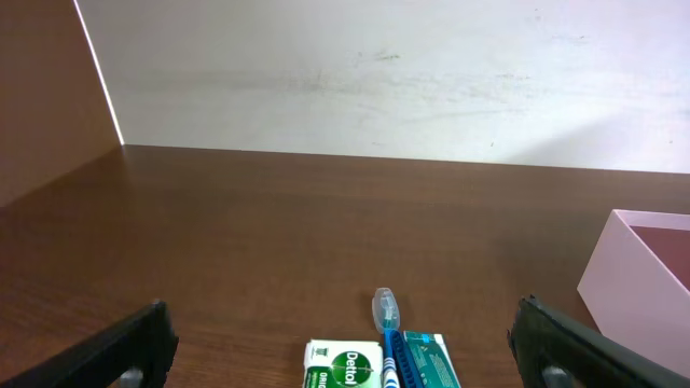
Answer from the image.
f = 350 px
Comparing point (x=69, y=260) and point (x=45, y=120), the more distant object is point (x=45, y=120).
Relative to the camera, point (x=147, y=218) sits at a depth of 46.0 centimetres.
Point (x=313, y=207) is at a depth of 48.2 centimetres.
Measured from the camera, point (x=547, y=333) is 8.0 centimetres away.
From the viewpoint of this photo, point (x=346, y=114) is 60.4 centimetres away.
